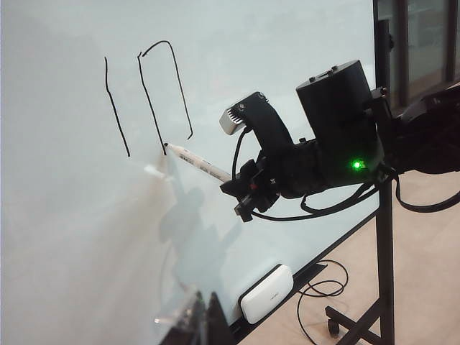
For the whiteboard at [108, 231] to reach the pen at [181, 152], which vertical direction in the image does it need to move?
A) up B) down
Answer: A
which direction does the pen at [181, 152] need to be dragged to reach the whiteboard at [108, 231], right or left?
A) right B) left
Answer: B
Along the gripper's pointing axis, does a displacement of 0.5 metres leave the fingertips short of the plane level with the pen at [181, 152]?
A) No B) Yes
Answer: A
